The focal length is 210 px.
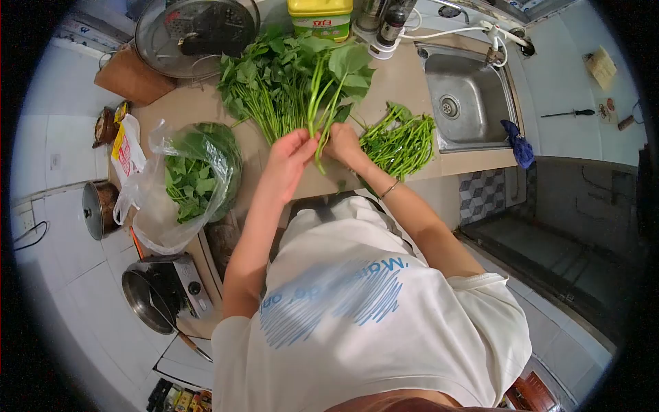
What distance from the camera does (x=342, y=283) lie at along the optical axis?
0.220m

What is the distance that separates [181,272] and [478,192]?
2.036m

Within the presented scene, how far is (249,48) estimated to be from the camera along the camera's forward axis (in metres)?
0.388

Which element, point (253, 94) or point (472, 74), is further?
point (472, 74)

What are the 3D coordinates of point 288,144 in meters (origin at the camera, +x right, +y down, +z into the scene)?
(-0.067, -0.082, 0.311)

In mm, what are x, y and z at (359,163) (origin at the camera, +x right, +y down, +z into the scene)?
(54, -70, 419)

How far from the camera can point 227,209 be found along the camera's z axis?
0.501 m

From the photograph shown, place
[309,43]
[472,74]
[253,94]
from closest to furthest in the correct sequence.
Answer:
[309,43] < [253,94] < [472,74]

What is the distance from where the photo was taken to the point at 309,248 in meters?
0.328

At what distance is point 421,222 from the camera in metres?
0.373

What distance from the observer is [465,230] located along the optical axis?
1.355 meters

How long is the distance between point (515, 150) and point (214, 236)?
1.423 m

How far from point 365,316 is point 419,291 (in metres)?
0.062

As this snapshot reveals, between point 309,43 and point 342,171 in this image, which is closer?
point 309,43

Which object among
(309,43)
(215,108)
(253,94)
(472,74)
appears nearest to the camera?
(309,43)

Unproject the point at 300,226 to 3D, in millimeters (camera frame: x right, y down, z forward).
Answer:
(-65, 60, 429)

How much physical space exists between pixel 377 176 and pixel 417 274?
0.798 feet

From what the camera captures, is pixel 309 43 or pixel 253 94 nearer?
pixel 309 43

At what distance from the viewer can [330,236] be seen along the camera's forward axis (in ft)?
1.110

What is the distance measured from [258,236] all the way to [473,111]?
36.98 inches

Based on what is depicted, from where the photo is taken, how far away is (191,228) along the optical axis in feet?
1.174

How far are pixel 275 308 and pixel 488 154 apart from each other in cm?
103.5

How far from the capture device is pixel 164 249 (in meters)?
0.311
